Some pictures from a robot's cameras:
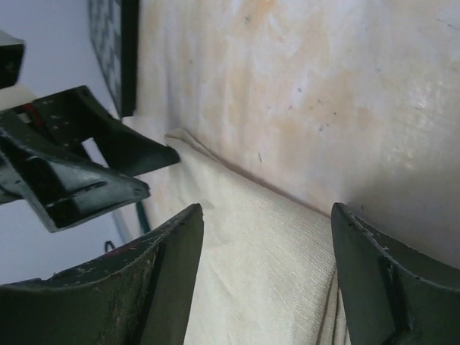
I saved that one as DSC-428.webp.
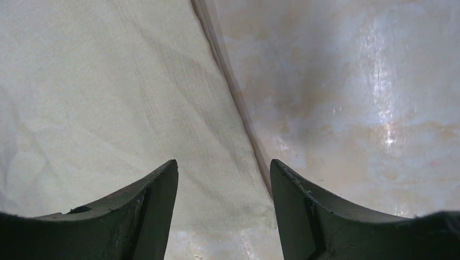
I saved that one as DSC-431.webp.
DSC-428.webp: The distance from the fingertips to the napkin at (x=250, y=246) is 84 millimetres.
